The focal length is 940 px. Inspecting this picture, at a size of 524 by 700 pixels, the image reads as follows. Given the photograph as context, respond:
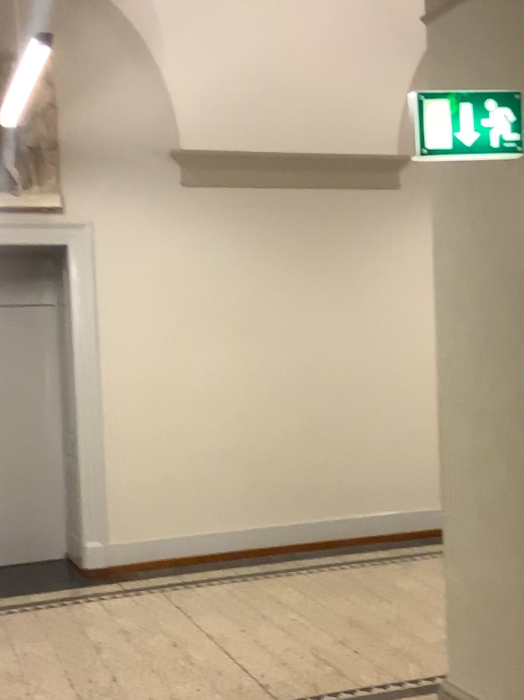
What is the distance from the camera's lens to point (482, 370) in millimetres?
3361

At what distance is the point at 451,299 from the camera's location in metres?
3.58

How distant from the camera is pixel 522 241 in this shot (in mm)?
3142

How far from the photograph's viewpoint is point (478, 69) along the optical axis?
3.34m

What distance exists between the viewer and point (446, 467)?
3636 mm

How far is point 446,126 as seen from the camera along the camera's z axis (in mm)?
2927

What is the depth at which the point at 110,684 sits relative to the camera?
4.28 metres

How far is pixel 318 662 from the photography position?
451 centimetres
